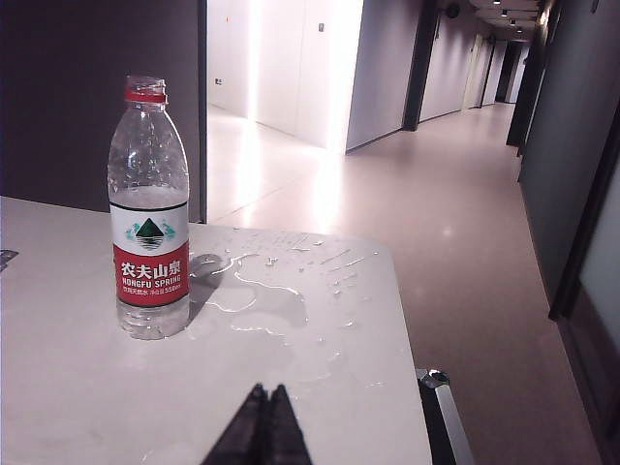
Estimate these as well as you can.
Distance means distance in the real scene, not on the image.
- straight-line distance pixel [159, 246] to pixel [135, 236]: 0.02 m
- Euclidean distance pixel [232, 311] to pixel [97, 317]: 0.13 m
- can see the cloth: no
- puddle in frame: yes
